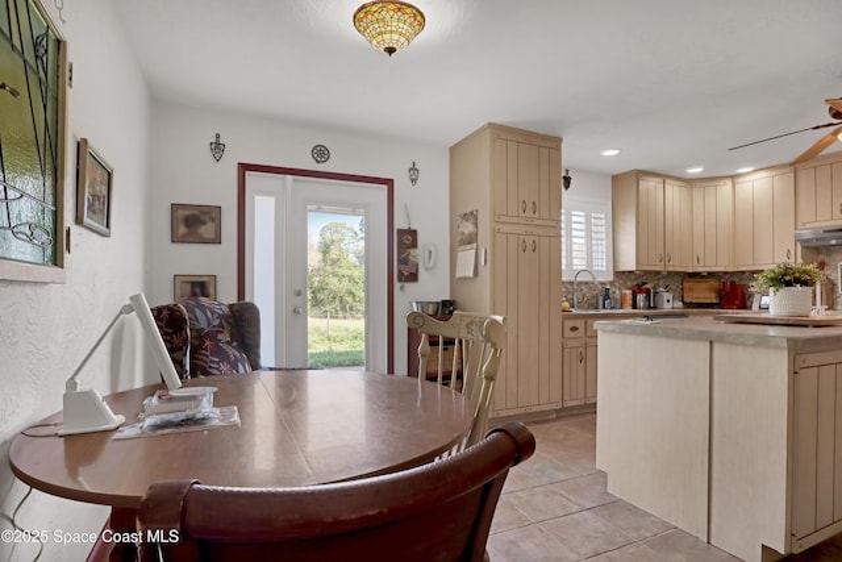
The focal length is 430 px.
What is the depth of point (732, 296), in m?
5.01
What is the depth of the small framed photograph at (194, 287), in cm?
305.5
